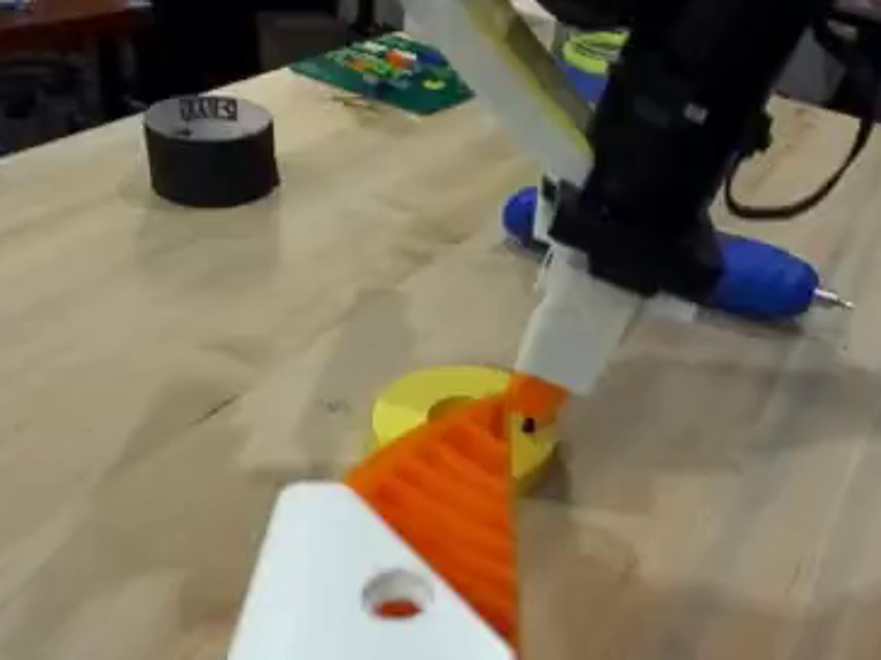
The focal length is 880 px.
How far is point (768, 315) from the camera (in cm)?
55.1
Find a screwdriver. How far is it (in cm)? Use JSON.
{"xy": [768, 288], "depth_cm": 53.5}
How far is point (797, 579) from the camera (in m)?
0.387
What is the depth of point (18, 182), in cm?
60.2
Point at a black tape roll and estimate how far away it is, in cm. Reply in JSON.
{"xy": [209, 131], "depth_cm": 59.2}
